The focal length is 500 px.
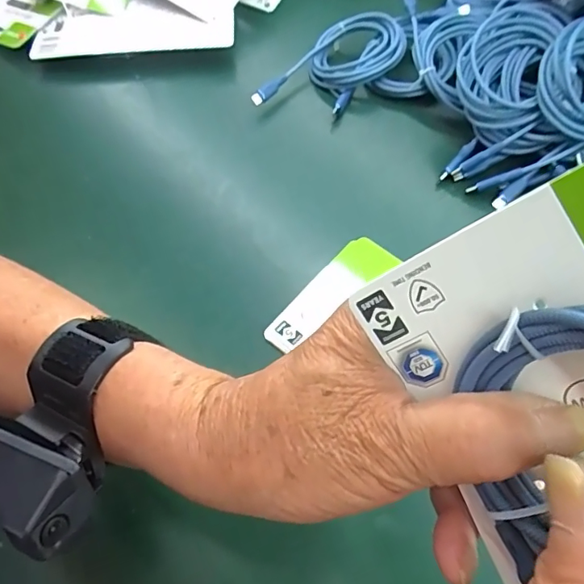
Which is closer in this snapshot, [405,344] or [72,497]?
[405,344]

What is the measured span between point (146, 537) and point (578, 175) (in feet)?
0.849

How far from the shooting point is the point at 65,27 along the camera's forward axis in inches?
18.46

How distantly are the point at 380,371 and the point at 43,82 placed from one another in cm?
45.8

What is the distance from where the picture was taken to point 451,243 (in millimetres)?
147

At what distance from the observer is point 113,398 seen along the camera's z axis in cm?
18.9

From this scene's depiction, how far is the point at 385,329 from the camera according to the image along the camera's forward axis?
16.1 cm

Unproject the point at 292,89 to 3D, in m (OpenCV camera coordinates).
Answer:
(0.000, -0.180, 0.446)

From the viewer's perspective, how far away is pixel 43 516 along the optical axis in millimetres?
174

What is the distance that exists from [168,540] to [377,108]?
368 millimetres

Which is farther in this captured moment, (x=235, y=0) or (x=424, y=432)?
(x=235, y=0)

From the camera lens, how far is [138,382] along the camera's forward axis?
191mm

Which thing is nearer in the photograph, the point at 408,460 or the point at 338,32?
the point at 408,460

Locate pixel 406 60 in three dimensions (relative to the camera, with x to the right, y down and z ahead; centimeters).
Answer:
(10.0, -20.2, 43.6)

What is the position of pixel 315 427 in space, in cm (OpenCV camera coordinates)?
(0.8, 4.3, 15.6)

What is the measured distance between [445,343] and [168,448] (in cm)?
10.3

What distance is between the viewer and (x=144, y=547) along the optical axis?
26.1 centimetres

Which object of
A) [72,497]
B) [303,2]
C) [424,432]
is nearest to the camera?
[424,432]

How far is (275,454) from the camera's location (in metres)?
0.158

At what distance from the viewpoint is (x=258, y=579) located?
0.257 m

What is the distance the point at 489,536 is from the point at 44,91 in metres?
0.514

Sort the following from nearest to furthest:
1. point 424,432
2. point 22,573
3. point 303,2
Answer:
point 424,432
point 22,573
point 303,2

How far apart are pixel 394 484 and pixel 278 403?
44 millimetres
